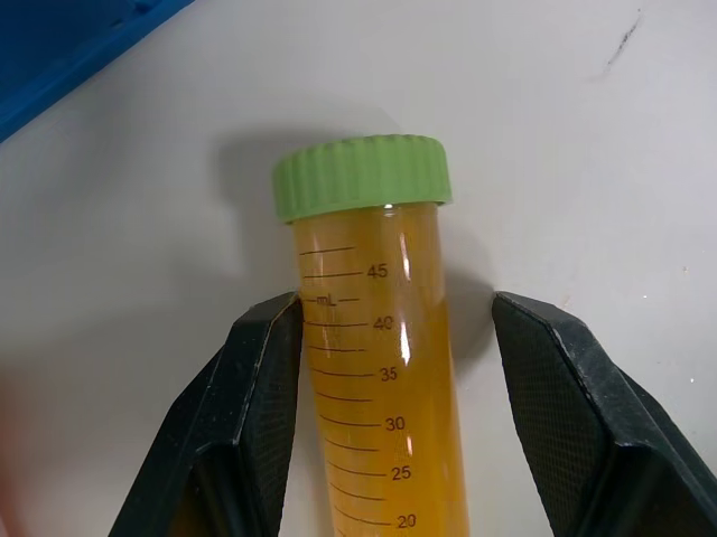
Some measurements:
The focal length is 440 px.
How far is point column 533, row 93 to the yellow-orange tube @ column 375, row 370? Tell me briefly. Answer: Best guess: 7.6 centimeters.
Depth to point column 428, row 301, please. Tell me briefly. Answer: The camera is 9.1 centimeters from point column 428, row 301.
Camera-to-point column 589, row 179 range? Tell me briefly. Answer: I'd say 10.7 centimeters.
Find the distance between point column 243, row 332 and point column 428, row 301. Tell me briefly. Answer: Roughly 3.7 centimeters.
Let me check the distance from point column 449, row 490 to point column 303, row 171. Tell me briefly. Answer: Around 7.3 centimeters.
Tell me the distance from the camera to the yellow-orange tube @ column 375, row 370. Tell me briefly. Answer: 8.8 centimeters.
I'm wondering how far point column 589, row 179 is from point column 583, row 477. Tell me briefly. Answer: Best guess: 7.1 centimeters.
